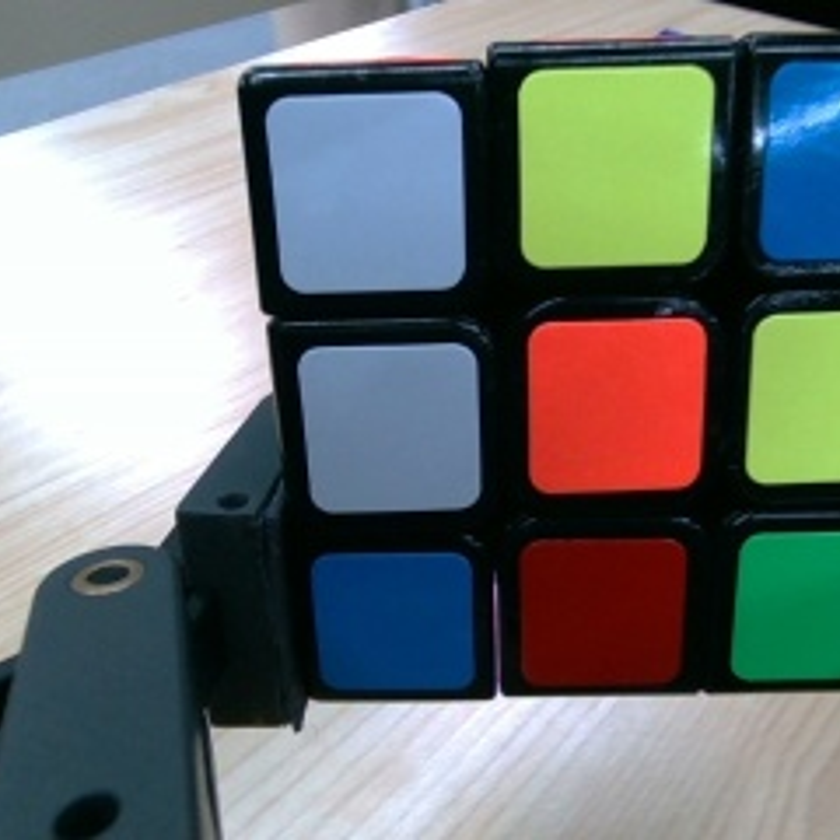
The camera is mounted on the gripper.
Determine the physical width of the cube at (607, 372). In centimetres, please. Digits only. 1.7
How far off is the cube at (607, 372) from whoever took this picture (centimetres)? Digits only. 7.2
